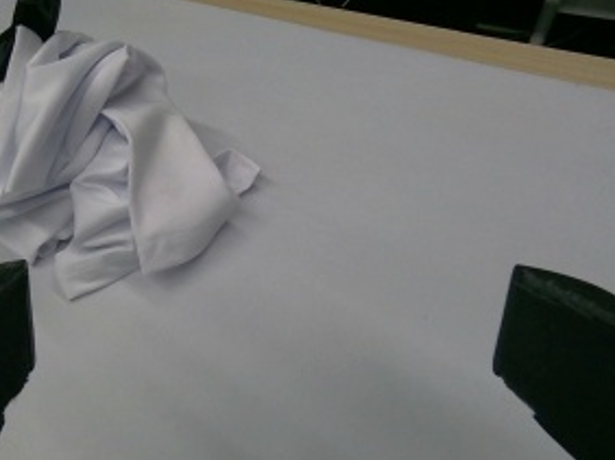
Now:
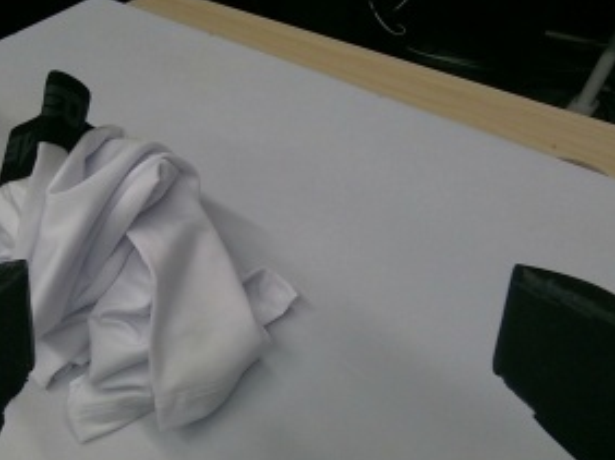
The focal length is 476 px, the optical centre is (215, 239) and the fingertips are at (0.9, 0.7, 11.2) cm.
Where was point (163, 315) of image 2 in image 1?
[140, 175]
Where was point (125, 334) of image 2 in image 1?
[105, 196]
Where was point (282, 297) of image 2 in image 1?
[248, 173]
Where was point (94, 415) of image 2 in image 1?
[81, 273]
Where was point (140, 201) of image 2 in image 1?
[112, 79]
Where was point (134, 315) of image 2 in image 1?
[113, 181]
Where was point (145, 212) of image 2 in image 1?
[116, 96]
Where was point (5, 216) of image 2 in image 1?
out of view
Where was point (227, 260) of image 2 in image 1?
[195, 137]
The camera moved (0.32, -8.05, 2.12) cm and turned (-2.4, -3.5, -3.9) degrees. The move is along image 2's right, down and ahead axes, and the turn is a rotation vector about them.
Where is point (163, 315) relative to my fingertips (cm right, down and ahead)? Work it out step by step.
In image 1: (140, 175)
Lens distortion: small
Corrected for the turn = (140, 175) rotated by (2.4, 3.5, 3.9) degrees = (174, 151)
Disparity in y = 151 - 315 = -164 px
Pixels from centre = 151 - 239 = -88 px
Depth = (focal length × move down - pixels from centre × move ahead) / disparity = (476 × (-8.05) - (-88) × 2.12) / (-164) = (-3831.8 - (-186.56)) / (-164) = -3645.24 / (-164) = 22.2 cm
Right of the camera = (x - centre x) × depth / focal length = (163 - 215) × 22.2 / 476 = -2.4 cm
Down from the camera = (y - centre y) × depth / focal length = (315 - 239) × 22.2 / 476 = 3.5 cm
From the fingertips = (right, down, depth) - fingertips = (-2.4, 3.5, 22.2) - (0.9, 0.7, 11.2) = (-3.3, 2.8, 11.0) cm
Between the fingers? no
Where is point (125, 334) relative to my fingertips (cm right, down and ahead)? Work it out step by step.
In image 1: (105, 196)
Lens distortion: small
Corrected for the turn = (105, 196) rotated by (2.4, 3.5, 3.9) degrees = (139, 170)
Disparity in y = 170 - 334 = -164 px
Pixels from centre = 170 - 239 = -69 px
Depth = (focal length × move down - pixels from centre × move ahead) / disparity = (476 × (-8.05) - (-69) × 2.12) / (-164) = (-3831.8 - (-146.28)) / (-164) = -3685.52 / (-164) = 22.5 cm
Right of the camera = (x - centre x) × depth / focal length = (125 - 215) × 22.5 / 476 = -4.3 cm
Down from the camera = (y - centre y) × depth / focal length = (334 - 239) × 22.5 / 476 = 4.5 cm
From the fingertips = (right, down, depth) - fingertips = (-4.3, 4.5, 22.5) - (0.9, 0.7, 11.2) = (-5.2, 3.8, 11.3) cm
Between the fingers? no
